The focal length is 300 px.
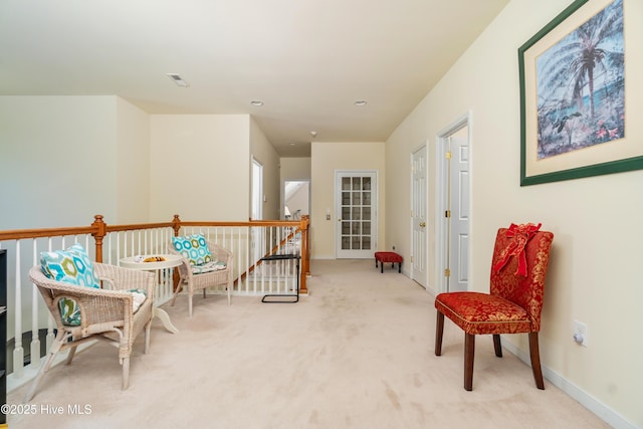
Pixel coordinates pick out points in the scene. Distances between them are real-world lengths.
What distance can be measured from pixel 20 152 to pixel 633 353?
6.42 meters

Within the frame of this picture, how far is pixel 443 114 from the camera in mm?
3520

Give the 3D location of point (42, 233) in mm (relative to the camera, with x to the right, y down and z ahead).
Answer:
(-1971, 135, 2111)

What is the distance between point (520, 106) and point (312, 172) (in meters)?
5.05

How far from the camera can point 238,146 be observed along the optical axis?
5.00m

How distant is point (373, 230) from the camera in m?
6.92

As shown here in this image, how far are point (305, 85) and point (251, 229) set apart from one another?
7.91 feet

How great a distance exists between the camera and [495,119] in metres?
2.45

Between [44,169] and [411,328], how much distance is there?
517cm

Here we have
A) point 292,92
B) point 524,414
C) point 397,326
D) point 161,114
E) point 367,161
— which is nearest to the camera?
point 524,414

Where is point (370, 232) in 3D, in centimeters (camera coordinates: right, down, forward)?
(113, 42, 695)

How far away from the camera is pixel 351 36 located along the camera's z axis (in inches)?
105

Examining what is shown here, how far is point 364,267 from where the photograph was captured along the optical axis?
234 inches

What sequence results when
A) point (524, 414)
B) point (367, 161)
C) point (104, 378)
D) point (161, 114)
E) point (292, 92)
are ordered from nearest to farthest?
1. point (524, 414)
2. point (104, 378)
3. point (292, 92)
4. point (161, 114)
5. point (367, 161)

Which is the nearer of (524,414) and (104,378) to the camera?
(524,414)

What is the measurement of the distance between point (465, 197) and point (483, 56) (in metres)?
1.72

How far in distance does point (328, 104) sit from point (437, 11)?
2.24m

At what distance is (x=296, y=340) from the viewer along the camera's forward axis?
101 inches

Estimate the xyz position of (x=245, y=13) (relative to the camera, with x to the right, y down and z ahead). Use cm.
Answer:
(-60, -159, 237)

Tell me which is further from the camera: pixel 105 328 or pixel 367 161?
pixel 367 161

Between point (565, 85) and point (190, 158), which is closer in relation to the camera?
point (565, 85)

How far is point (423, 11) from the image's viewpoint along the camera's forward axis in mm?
2328

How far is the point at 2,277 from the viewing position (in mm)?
1560
